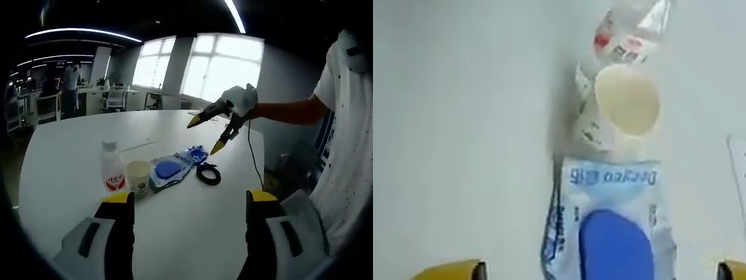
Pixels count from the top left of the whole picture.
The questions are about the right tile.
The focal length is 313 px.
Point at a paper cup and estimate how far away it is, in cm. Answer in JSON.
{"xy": [616, 105], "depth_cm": 26.8}
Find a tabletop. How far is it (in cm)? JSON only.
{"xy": [416, 122], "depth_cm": 26.5}
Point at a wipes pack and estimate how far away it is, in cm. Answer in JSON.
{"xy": [616, 261], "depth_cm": 27.3}
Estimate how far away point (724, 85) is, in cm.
48.6
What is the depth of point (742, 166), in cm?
41.7
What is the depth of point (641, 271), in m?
0.277
